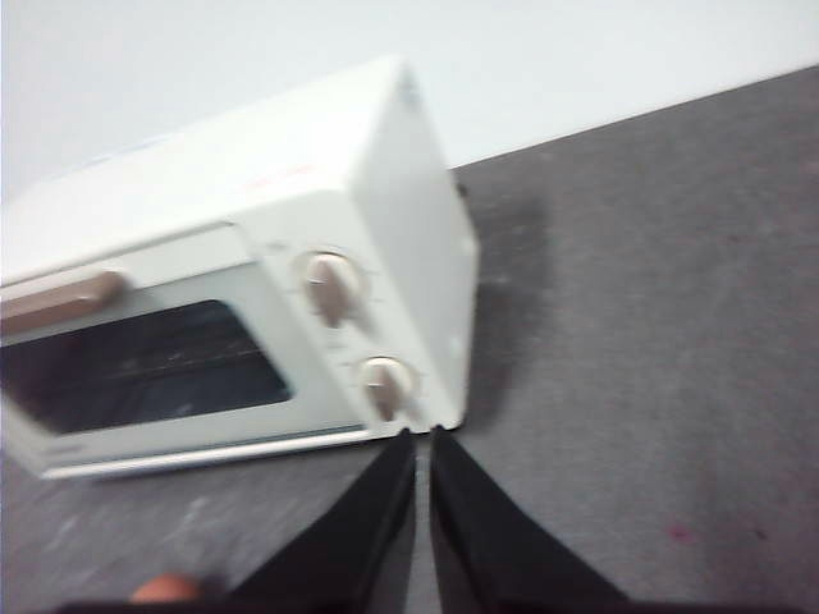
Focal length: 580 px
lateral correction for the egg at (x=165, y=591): Left
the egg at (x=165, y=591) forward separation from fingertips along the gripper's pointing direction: 14.6 cm
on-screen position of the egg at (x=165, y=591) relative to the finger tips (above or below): Below
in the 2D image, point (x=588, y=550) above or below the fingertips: Below
